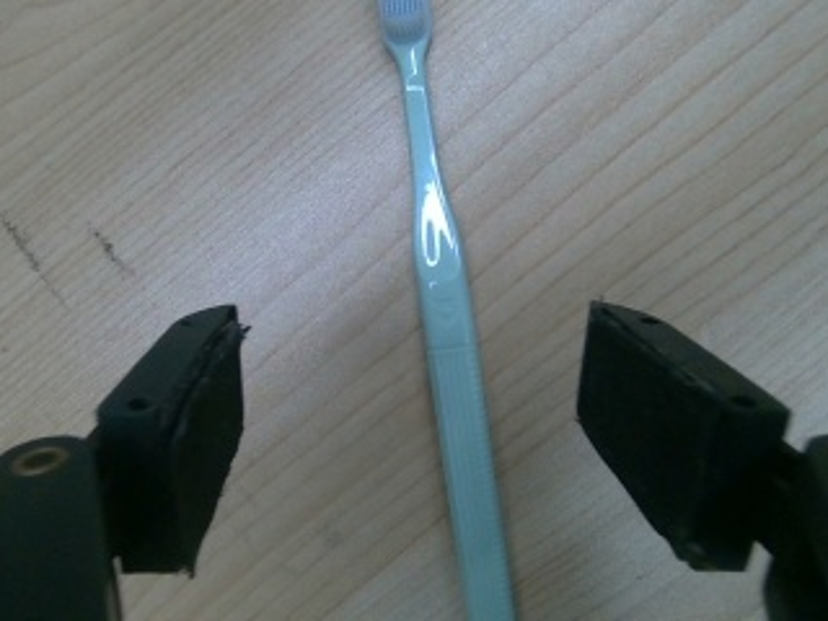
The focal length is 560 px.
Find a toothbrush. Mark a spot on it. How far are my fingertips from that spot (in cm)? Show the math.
Where the fingertips would meet: pixel (402, 347), depth ≈ 11.4 cm
Toothbrush: pixel (485, 536), depth ≈ 14.7 cm
Forward = object depth - fingertip depth = 14.7 - 11.4 = 3.3 cm
Right of the fingertips ≈ 2.5 cm
Down from the fingertips ≈ 5.2 cm
Total distance = √(forward² + right² + down²) = √(3.3² + 2.5² + 5.2²) = 6.6 cm
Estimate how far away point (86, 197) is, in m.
0.157
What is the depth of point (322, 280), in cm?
15.0
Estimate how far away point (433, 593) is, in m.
0.153
